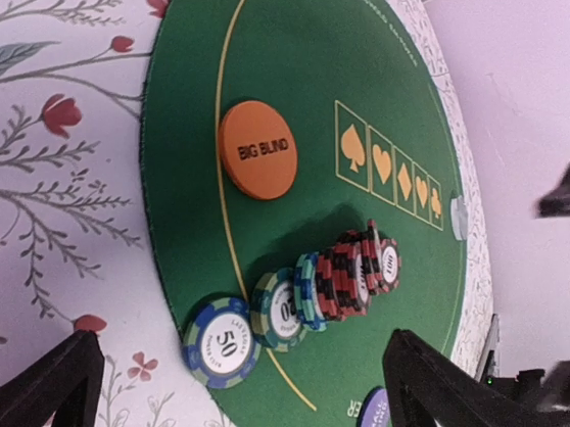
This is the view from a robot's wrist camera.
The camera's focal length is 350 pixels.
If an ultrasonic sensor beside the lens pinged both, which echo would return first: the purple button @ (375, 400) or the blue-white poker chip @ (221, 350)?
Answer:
the blue-white poker chip
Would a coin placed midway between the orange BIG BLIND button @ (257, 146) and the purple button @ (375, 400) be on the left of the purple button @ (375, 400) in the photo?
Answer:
yes
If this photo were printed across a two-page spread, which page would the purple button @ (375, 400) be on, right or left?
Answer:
right
